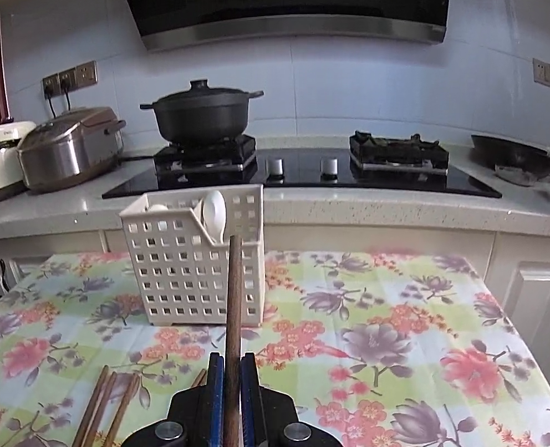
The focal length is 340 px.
What depth would a depth sensor at the camera report for the point at (x=181, y=244)? I need it in metres. Number only. 0.345
Distance between the point at (x=228, y=138) and the point at (x=33, y=366) please
I need it in metres. Number only. 0.615
Work out how far the point at (x=429, y=287) is from the camera's viewpoint. I need it in metres. Number only. 0.455
Is the point at (x=228, y=138) nearer to the camera than the point at (x=82, y=298), or the other way round? point at (x=82, y=298)
